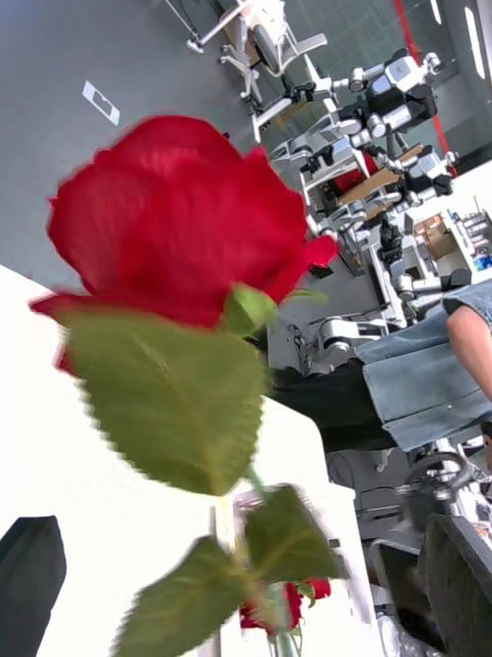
Operator: Range to the spot at (306, 314)? Answer in cm. Roughly is fine. Spell it out.
Robot: three hundred fifty-three centimetres
Operator: Tell me how far into the scene the spot at (202, 509) sits, measured from the camera. Answer in cm. Roughly is fine. Spell it out.
Robot: fifty-seven centimetres
Operator: What depth would a depth sensor at the camera report for the spot at (39, 344)? Answer in cm. Roughly is fine. Spell it out.
Robot: forty-six centimetres
Operator: In terms of distance to the camera, which is greater: the spot at (353, 384) or the spot at (337, 42)?
Robot: the spot at (337, 42)
Operator: What's the depth of the spot at (271, 147) in this frame? Answer in cm. Roughly is fine. Spell it out.
Robot: four hundred thirty-six centimetres
Operator: is the spot at (191, 7) closer than 800 centimetres to the camera
Robot: yes
